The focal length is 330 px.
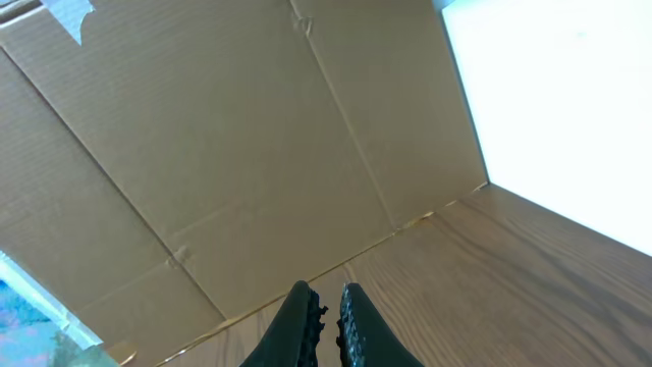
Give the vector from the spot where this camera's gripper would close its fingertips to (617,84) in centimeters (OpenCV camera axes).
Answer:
(30.8, -14.0, 25.2)

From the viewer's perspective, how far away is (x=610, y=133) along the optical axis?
0.38 meters

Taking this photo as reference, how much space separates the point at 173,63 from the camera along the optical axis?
48.7 cm

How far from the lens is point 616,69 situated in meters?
0.34

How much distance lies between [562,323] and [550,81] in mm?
300

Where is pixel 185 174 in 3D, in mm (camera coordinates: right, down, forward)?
(-234, -15, 542)

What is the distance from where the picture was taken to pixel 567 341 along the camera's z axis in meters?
0.37

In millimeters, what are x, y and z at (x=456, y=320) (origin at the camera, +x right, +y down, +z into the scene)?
(174, 185, 447)

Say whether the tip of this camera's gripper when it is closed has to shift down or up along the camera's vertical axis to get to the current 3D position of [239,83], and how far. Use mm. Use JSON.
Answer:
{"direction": "up", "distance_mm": 192}

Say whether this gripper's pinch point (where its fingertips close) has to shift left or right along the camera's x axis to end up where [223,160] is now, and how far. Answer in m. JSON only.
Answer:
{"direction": "left", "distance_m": 0.173}

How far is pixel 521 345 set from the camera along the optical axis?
1.259 ft

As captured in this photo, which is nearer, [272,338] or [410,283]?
[272,338]

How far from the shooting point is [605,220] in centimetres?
44.7

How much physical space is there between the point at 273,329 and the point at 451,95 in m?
0.61

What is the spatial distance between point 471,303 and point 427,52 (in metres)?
0.41

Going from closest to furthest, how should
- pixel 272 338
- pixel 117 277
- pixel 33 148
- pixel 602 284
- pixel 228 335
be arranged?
pixel 272 338
pixel 602 284
pixel 33 148
pixel 117 277
pixel 228 335

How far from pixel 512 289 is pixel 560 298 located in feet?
0.18

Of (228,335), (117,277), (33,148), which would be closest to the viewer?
(33,148)

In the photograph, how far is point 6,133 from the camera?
46.7 cm

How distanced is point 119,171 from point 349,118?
0.38 meters

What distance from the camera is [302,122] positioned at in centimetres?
55.8

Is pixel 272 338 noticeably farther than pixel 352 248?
No

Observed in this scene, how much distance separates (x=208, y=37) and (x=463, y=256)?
522 millimetres

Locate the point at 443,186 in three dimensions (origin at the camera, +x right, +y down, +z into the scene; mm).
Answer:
(229, 4, 659)

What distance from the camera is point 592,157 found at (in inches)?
16.51

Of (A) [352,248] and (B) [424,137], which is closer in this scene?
(B) [424,137]

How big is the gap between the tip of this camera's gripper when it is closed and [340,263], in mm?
581
